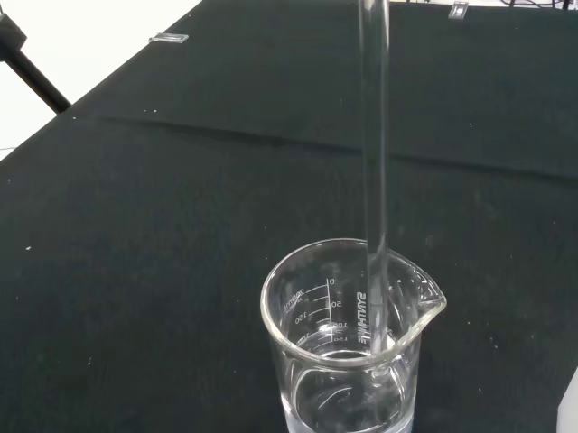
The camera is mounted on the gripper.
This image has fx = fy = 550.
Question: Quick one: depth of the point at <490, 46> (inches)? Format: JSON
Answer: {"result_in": 23}

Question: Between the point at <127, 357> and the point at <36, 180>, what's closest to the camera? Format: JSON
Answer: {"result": "point at <127, 357>"}

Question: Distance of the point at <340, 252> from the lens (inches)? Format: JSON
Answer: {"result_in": 10}

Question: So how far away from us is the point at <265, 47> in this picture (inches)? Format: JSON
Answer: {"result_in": 25}

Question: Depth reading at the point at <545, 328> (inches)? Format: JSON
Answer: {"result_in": 13}

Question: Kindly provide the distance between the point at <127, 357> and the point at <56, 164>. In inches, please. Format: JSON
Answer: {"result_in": 9}

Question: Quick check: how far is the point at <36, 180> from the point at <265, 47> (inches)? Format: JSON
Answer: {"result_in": 12}

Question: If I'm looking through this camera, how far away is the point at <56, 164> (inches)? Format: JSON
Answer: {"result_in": 19}

